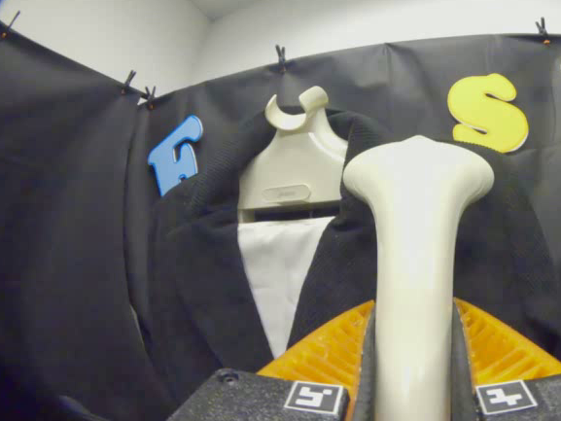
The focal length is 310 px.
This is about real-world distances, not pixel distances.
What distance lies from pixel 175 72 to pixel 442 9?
153.8 cm

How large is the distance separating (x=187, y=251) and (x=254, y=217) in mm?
78

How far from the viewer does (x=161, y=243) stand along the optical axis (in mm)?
309

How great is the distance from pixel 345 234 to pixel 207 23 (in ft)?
7.64

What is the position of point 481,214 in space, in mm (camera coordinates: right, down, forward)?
(145, 6, 195)

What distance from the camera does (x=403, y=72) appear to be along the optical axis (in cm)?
74.8

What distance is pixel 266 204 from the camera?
0.29 meters

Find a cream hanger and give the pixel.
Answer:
(296, 162)

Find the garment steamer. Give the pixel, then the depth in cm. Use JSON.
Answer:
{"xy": [414, 250], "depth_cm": 11.9}

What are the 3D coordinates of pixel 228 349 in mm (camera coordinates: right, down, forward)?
(-59, 134, 245)

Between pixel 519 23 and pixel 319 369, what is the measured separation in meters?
1.24

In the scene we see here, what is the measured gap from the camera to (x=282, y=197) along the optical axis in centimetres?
28.4

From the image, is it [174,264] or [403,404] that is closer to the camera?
[403,404]

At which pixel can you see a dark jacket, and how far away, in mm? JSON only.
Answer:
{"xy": [195, 279], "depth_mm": 275}

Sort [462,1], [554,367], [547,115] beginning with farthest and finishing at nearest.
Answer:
[462,1], [547,115], [554,367]

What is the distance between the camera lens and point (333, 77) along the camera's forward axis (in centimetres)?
84.1

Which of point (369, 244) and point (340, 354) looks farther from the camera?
point (369, 244)

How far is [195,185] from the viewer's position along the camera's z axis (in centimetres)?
32.3

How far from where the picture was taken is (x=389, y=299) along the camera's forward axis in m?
0.12

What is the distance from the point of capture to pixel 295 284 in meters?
0.25

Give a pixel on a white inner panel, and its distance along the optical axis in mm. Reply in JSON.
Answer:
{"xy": [279, 275], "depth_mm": 255}
